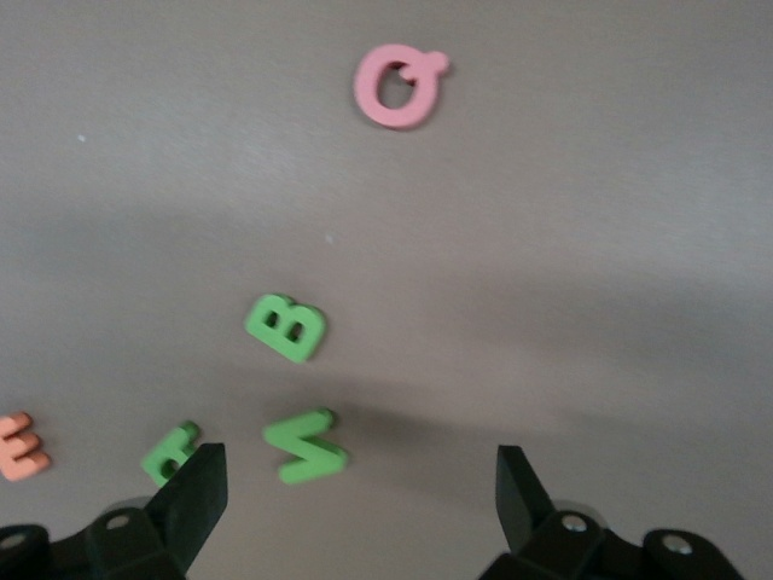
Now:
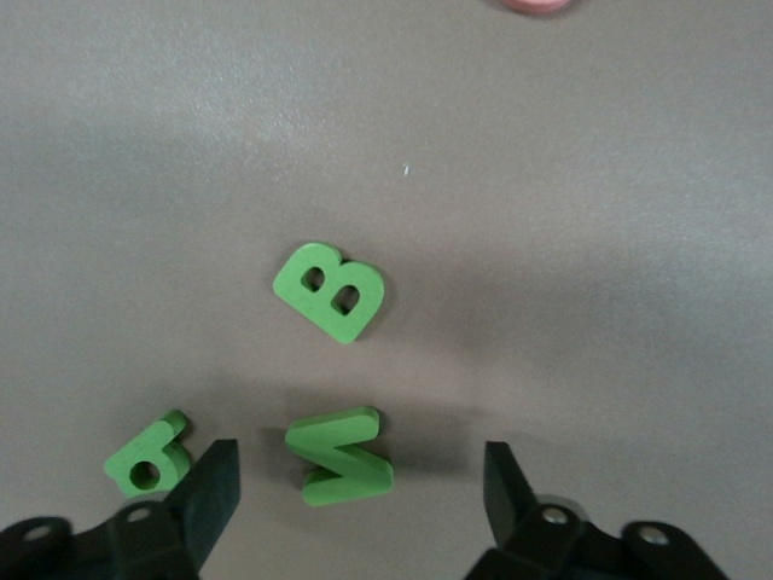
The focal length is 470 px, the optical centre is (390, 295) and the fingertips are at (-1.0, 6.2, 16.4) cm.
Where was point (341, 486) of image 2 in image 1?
[306, 468]
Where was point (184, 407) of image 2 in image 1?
[193, 418]
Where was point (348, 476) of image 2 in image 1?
[311, 460]
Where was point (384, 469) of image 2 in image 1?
[339, 453]
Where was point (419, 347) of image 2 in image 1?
[354, 362]
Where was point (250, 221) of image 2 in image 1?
[222, 281]
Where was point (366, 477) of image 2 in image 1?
[325, 460]
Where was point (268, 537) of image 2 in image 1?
[259, 511]
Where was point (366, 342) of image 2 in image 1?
[314, 361]
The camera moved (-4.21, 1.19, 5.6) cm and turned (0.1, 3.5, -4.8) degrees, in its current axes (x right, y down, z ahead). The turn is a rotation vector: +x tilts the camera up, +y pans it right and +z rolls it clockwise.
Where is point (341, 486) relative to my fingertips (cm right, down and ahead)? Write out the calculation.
Match in image 1: (306, 468)
Lens distortion: small
With the camera's turn undone = (306, 468) rotated by (-0.1, -3.5, 4.8) degrees = (261, 462)
Parallax in x = 261 - 341 = -80 px
Pixels from centre = 261 - 390 = -129 px
Depth = (focal length * move right - pixels from centre * move ahead) / parallax = (470 * (-4.21) - (-129) * 5.6) / (-80) = (-1978.7 - (-722.4)) / (-80) = -1256.3 / (-80) = 15.7 cm
Right of the camera = (x - centre x) * depth / focal length = (341 - 390) * 15.7 / 470 = -1.6 cm
Down from the camera = (y - centre y) * depth / focal length = (486 - 295) * 15.7 / 470 = 6.4 cm
From the fingertips = (right, down, depth) - fingertips = (-1.6, 6.4, 15.7) - (-1.0, 6.2, 16.4) = (-0.6, 0.2, -0.7) cm
Would the fingertips close on that exact spot? yes
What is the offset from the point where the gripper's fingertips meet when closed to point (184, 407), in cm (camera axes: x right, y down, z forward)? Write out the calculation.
Match in image 1: (193, 418)
Lens distortion: small
With the camera's turn undone = (193, 418) rotated by (-0.1, -3.5, 4.8) degrees = (148, 404)
Parallax in x = 148 - 184 = -36 px
Pixels from centre = 148 - 390 = -242 px
Depth = (focal length * move right - pixels from centre * move ahead) / parallax = (470 * (-4.21) - (-242) * 5.6) / (-36) = (-1978.7 - (-1355.2)) / (-36) = -623.5 / (-36) = 17.3 cm
Right of the camera = (x - centre x) * depth / focal length = (184 - 390) * 17.3 / 470 = -7.6 cm
Down from the camera = (y - centre y) * depth / focal length = (407 - 295) * 17.3 / 470 = 4.1 cm
From the fingertips = (right, down, depth) - fingertips = (-7.6, 4.1, 17.3) - (-1.0, 6.2, 16.4) = (-6.6, -2.1, 0.9) cm
Would the fingertips close on that exact spot? no
